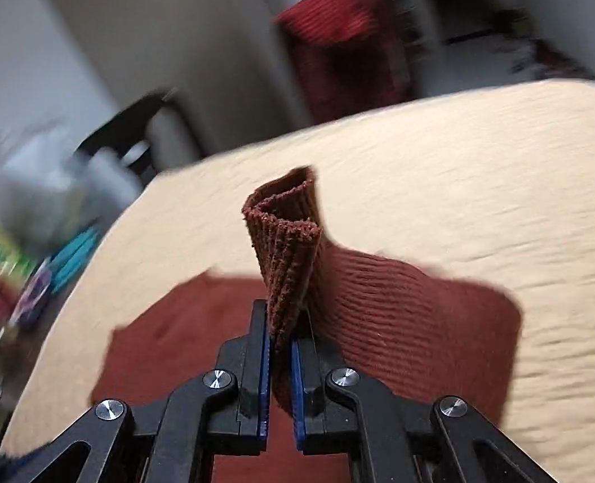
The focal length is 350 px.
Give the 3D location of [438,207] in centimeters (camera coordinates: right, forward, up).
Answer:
(13.7, 31.6, 3.2)

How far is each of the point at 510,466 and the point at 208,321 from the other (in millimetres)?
308

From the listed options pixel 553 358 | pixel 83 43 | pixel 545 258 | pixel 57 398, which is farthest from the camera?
pixel 83 43

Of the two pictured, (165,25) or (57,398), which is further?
(165,25)

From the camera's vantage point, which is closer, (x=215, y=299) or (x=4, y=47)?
(x=215, y=299)

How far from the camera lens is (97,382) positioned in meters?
0.311

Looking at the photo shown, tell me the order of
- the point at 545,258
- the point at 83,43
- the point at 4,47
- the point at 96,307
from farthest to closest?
the point at 83,43 → the point at 4,47 → the point at 96,307 → the point at 545,258

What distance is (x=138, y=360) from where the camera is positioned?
0.325m

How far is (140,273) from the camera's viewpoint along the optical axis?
18.49 inches

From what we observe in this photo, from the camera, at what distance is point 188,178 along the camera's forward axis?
2.139ft

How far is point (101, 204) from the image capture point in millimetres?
783

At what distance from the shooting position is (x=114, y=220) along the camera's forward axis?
734 mm

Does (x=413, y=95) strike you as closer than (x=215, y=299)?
No

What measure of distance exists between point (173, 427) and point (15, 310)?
0.770 metres

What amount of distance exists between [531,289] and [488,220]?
8.3cm

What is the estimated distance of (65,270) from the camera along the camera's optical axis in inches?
24.84

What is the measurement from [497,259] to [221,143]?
1.068m

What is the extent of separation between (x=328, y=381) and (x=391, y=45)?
91.6 cm

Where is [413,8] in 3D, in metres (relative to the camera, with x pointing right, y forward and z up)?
(0.997, 2.286, 1.900)

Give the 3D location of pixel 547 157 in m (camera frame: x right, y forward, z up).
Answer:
(0.265, 0.287, 0.083)

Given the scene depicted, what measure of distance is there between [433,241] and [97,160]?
2.859ft

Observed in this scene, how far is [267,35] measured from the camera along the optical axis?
98.1 centimetres

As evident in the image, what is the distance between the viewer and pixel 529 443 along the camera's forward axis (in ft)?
0.475
